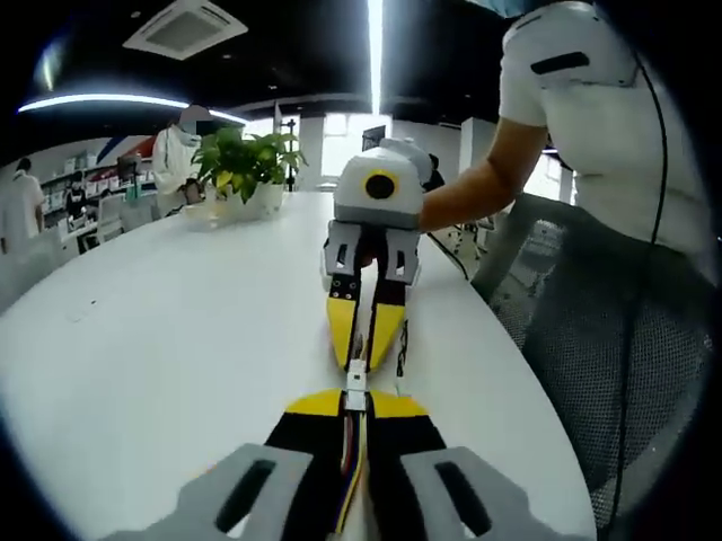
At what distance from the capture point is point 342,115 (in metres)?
4.392

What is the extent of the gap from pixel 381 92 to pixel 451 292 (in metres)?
4.771

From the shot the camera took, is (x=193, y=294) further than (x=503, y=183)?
No

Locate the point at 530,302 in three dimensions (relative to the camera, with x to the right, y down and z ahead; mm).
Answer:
(210, 28, 235)

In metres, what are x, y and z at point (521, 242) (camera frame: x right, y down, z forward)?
(0.233, -0.052, 0.280)

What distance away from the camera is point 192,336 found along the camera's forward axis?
191mm

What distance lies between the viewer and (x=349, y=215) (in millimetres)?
205

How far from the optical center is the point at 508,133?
0.838ft

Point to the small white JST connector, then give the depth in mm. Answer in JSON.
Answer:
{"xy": [355, 383], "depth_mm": 123}

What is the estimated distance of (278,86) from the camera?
125.06 inches

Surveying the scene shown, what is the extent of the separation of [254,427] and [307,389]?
5.0cm

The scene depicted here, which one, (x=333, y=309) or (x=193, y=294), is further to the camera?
(x=193, y=294)

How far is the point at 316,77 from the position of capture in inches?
118.30

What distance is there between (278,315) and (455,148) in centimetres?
563.1

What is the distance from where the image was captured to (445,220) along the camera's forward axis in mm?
314

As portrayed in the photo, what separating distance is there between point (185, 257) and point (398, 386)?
462 millimetres

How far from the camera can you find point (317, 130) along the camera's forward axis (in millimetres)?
4511

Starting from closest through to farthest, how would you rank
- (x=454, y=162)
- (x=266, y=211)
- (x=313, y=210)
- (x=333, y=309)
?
(x=333, y=309) < (x=266, y=211) < (x=313, y=210) < (x=454, y=162)
